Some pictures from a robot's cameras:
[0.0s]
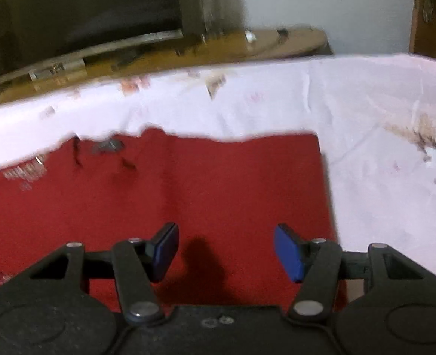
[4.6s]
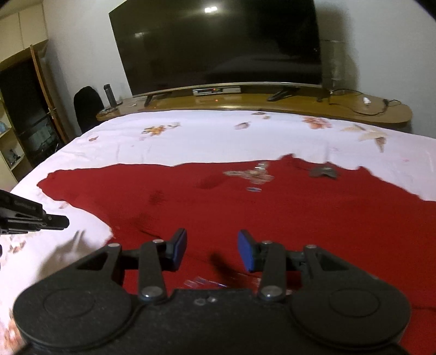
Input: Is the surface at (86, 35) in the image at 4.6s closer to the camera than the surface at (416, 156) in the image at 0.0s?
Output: No.
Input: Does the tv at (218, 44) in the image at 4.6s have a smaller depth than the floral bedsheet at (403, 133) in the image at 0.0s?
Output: No.
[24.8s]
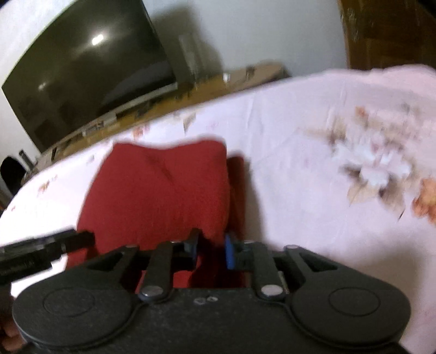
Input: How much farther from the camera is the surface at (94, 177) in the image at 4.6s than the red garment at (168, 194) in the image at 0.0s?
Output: 15.1 cm.
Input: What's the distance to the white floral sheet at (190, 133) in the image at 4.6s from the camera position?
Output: 45.1 cm.
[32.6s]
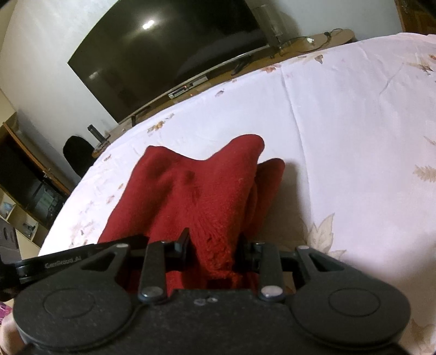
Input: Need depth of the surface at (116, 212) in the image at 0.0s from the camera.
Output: 21.5 cm.
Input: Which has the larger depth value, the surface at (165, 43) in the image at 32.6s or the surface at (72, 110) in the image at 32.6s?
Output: The surface at (72, 110) in the image at 32.6s.
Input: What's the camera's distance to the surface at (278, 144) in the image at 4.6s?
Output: 35.3 cm.
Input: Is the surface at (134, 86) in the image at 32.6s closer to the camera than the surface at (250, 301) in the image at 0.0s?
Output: No.
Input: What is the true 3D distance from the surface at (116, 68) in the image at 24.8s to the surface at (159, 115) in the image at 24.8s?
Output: 34.9 cm.
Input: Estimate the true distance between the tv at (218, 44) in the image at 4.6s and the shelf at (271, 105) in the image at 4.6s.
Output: 40.8 cm.
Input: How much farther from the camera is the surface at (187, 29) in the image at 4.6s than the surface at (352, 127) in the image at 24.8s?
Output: 53.6 cm.
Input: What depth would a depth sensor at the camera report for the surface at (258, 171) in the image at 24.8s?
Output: 26.0 cm.
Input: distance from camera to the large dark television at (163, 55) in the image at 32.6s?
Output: 93.2 cm.
